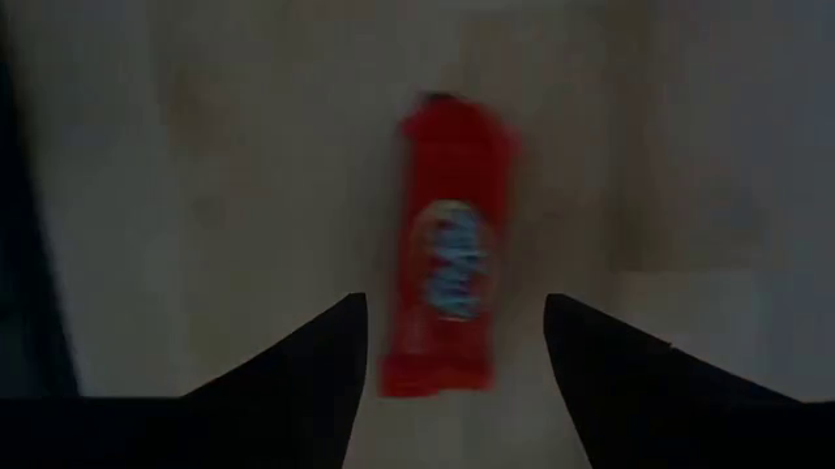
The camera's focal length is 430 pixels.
**Question:** Planning a pinch grasp on the red kit kat bar: how wide is it? I need it in mm. Leave out the unit.
**Answer:** 30

**Question:** How long does the red kit kat bar measure from end to end? I need it in mm. Leave out the unit.
**Answer:** 91

**Question:** For this image, determine the depth of the red kit kat bar. I need it in mm. Leave out the unit.
**Answer:** 132

